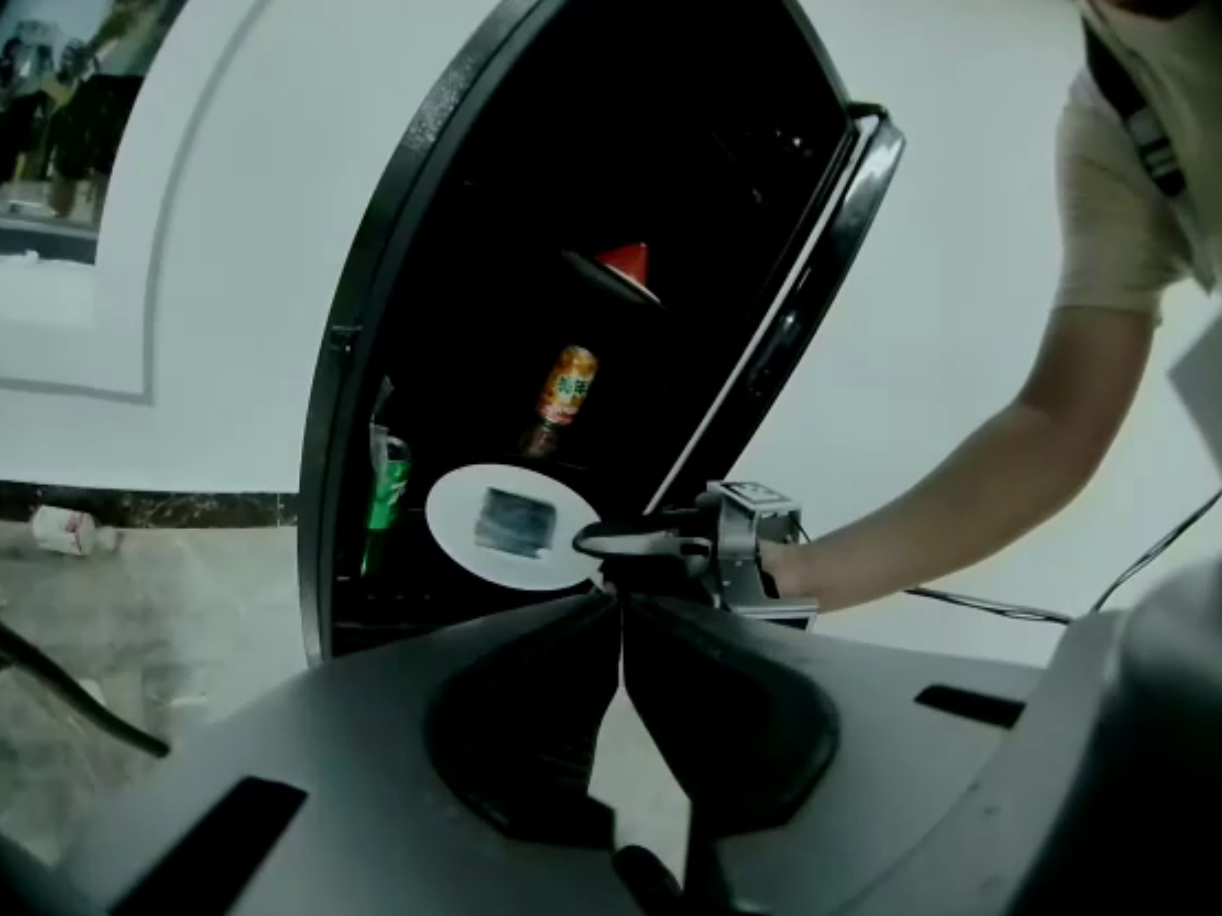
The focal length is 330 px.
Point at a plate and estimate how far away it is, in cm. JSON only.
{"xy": [441, 511], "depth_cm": 23.6}
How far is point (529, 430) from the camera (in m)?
0.482
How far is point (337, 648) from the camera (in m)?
0.318
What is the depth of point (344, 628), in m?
0.340
